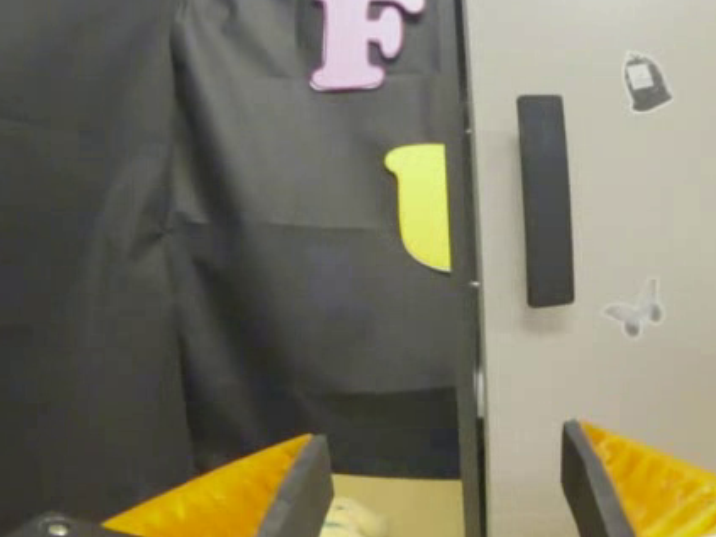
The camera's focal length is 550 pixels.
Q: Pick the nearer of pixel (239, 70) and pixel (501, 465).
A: Pixel (501, 465)
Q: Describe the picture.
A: A gripper with orange pads faces a pale door with a black handle and butterfly sticker, next to a dark sheet with a pink letter F and a yellow shape on it.
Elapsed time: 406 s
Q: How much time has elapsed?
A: 406 seconds have elapsed.
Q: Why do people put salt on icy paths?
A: Salt lowers water's freezing point, which helps melt the ice.
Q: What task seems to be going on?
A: Possibly opening or closing a door
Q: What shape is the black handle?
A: It is a long, upright rectangle.
